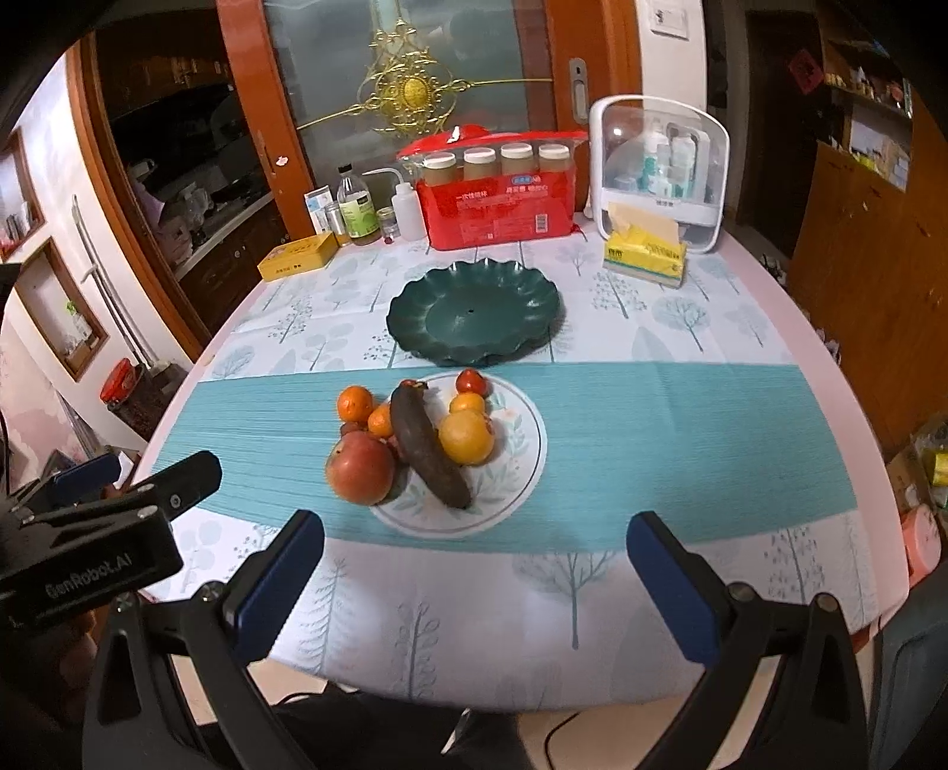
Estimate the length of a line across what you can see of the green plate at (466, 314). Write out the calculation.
Physical size ≈ 24.0 cm
Edge pixels: (390, 334), (556, 288)
Apparent size = √((556 − 390)² + (334 − 288)²) = 172 px
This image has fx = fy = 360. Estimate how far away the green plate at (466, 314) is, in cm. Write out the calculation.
Depth = focal length × physical size ÷ apparent size = 360 × 24.0 ÷ 172 = 50.2 cm
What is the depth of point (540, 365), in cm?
42.9
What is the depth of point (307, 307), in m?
0.60
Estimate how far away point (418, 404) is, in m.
0.35
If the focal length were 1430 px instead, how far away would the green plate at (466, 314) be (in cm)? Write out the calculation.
Depth = focal length × physical size ÷ apparent size = 1430 × 24.0 ÷ 172 = 199.5 cm
